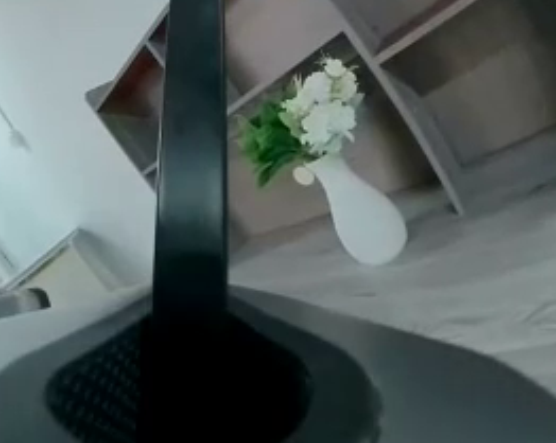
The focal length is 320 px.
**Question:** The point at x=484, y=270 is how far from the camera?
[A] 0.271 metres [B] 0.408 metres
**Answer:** [B]

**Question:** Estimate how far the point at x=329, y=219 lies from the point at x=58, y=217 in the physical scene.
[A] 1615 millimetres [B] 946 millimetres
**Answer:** [A]

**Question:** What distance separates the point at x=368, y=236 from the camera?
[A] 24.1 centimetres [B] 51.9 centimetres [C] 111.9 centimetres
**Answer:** [B]

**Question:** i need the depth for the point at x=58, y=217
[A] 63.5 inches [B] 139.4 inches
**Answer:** [A]

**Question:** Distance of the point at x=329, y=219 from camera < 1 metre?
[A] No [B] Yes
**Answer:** [B]

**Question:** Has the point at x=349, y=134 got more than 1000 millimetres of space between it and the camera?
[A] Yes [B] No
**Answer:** [B]

